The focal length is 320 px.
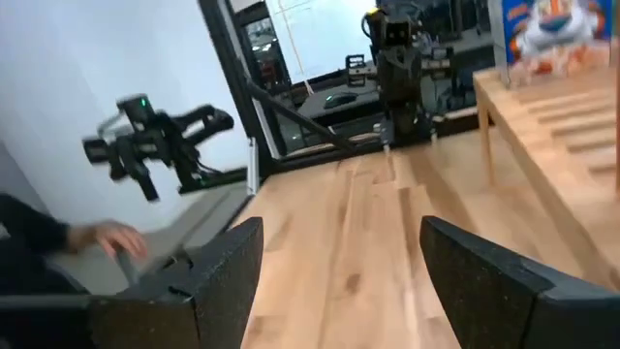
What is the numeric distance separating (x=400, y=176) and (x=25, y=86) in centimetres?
267.8

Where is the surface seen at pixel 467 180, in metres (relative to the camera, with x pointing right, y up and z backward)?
(0.243, -0.010, -0.506)

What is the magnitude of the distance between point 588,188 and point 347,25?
10.153ft

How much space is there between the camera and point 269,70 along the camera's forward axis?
134.79 inches

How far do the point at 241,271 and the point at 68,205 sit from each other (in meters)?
3.20

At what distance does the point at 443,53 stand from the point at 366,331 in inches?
18.44

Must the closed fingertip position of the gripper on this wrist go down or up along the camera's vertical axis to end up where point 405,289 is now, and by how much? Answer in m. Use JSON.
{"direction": "down", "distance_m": 0.103}

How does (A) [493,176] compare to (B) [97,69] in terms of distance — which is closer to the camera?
(A) [493,176]

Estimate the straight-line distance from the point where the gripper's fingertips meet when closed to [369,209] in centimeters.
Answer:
41.1

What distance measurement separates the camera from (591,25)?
0.824ft

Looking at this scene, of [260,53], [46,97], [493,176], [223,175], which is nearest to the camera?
[493,176]

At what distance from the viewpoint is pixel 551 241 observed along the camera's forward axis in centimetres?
33.4

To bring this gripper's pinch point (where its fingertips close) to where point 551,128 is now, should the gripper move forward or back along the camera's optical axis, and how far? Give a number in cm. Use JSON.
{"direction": "forward", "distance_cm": 7.8}

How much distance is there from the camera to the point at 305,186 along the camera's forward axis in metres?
0.69

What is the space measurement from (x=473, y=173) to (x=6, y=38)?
277.1cm

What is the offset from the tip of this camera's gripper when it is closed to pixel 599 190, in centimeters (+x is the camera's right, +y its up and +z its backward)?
(9.9, 1.2, -1.2)

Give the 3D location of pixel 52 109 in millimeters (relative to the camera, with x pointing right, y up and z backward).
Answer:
(-1860, 462, -2198)

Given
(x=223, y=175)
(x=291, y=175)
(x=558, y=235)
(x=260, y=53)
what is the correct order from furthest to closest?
1. (x=260, y=53)
2. (x=223, y=175)
3. (x=291, y=175)
4. (x=558, y=235)

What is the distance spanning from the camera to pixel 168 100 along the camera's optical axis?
7.904 ft

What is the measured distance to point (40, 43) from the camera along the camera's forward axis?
2.03 metres

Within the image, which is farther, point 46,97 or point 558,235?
point 46,97

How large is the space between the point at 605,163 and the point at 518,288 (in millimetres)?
119

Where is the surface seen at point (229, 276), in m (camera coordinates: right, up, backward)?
(-0.021, -0.024, -0.074)

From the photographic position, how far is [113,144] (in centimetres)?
70.7

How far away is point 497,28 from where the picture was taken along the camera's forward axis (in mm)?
292

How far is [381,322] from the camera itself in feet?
0.99
